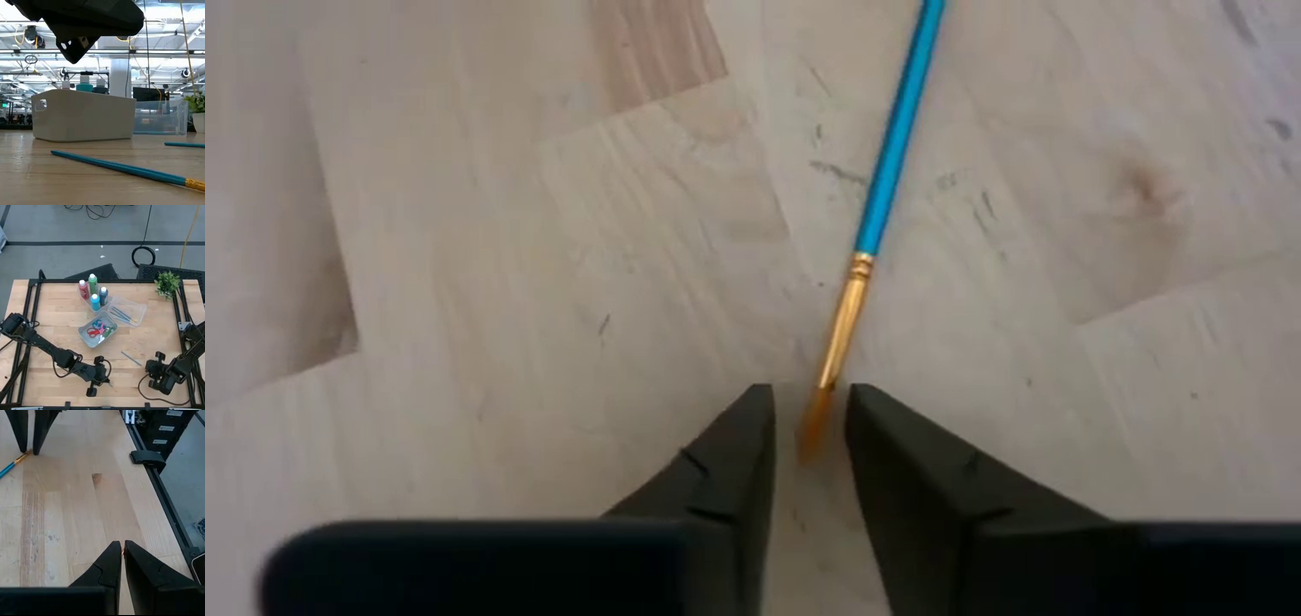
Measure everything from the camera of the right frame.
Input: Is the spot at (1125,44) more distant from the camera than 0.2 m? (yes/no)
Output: No
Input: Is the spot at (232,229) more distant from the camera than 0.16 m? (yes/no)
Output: No
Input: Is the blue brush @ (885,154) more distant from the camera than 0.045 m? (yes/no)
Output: Yes
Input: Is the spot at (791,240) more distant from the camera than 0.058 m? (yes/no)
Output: Yes
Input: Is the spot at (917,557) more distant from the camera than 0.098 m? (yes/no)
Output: No
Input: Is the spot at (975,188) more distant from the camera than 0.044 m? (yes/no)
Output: Yes
